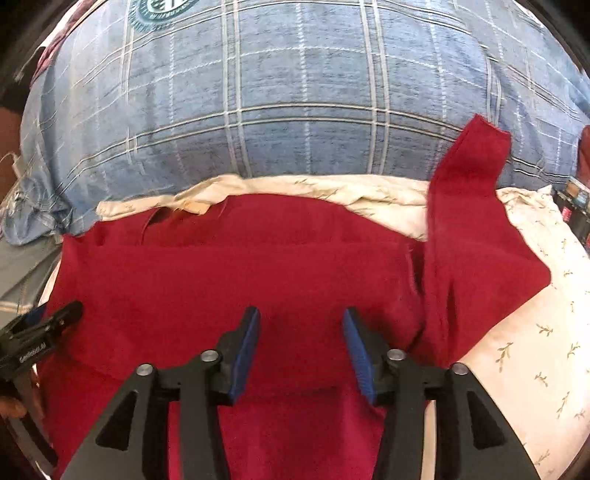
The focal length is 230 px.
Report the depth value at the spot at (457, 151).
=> 194 millimeters
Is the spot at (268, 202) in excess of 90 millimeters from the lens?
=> yes
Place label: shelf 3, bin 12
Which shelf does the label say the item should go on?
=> The label says it should go on shelf 3.
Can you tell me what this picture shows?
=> Black gripper jaws with blue edges reach towards a dark red piece of fabric lying on cream patterned cloth, with a blue plaid fabric behind it.
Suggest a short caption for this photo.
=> Gripper over a pile of clothes
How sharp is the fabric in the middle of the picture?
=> Fairly sharp
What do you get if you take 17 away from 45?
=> Taking 17 away from 45 leaves 28.
